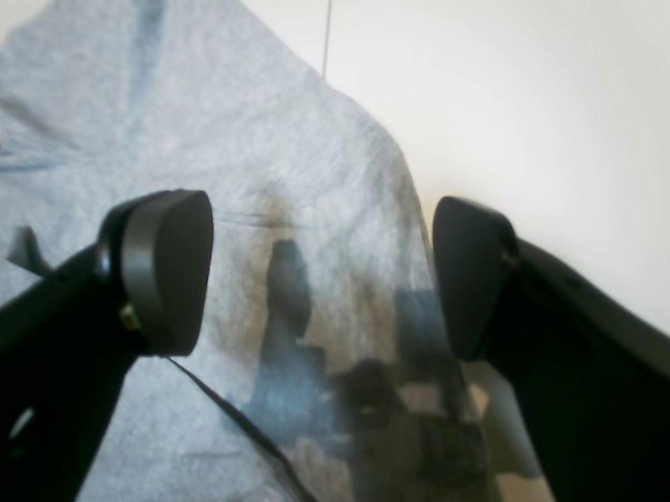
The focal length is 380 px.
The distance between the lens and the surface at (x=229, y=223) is 199 mm.
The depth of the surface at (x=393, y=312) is 181 mm.
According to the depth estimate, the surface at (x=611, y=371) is 57 mm from the camera.
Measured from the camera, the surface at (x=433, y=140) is 177 mm away.
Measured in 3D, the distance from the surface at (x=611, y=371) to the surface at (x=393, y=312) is 125 mm.
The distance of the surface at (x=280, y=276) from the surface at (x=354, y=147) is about 73 mm.
